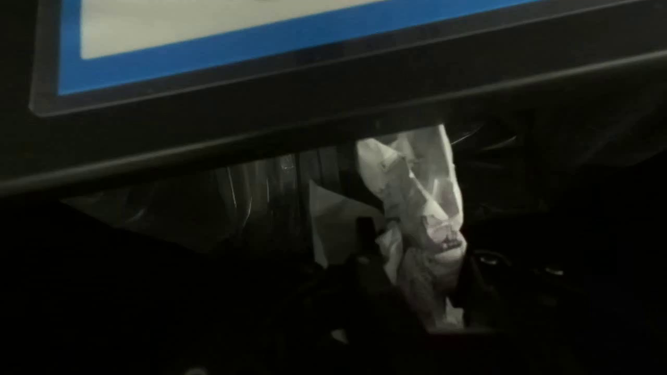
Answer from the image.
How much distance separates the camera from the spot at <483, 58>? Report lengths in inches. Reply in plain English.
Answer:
Around 4.3 in.
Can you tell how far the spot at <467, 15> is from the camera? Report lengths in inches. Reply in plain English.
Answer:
It's about 4.4 in away.
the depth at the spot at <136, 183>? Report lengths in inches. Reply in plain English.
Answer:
Its depth is about 4.8 in.
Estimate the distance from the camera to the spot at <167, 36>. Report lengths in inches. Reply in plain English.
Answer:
Its depth is about 4.6 in.
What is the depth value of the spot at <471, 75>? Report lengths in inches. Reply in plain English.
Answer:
4.2 in.
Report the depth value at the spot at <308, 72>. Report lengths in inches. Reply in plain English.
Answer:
4.4 in or so.
